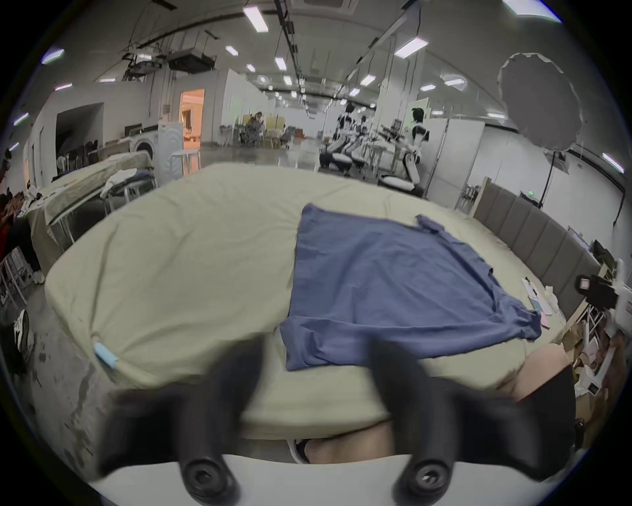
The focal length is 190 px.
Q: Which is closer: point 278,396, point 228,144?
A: point 278,396
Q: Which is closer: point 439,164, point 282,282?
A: point 282,282
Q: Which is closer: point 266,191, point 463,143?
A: point 266,191
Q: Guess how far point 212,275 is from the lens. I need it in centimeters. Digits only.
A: 26.7
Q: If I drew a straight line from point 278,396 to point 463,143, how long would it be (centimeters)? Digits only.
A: 368.4
